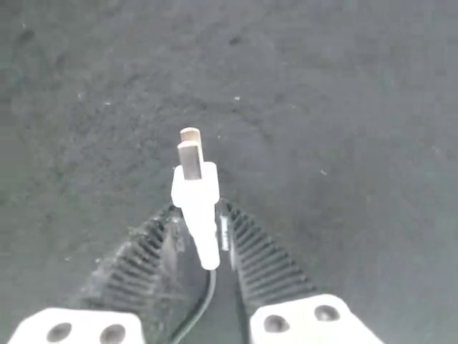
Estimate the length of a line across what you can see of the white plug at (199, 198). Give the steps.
True size ≈ 1.8 cm
Edge pixels: (172, 198), (219, 198)
Size in pixels = 219 - 172 = 47 px
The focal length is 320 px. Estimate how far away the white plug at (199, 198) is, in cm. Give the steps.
Depth = focal length × true size / size in pixels = 320 × 1.8 / 47 = 12.3 cm
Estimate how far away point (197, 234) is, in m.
0.125
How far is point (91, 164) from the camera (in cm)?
13.7
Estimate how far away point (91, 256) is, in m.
0.143
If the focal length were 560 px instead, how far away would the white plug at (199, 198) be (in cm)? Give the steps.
Depth = focal length × true size / size in pixels = 560 × 1.8 / 47 = 21.4 cm
